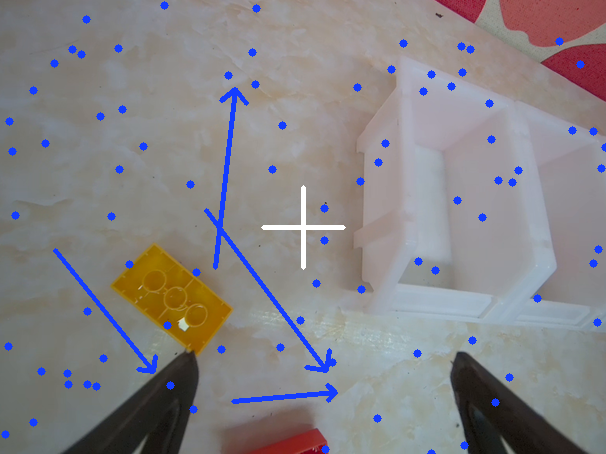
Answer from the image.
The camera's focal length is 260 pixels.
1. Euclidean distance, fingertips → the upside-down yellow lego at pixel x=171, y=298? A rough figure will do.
12 cm
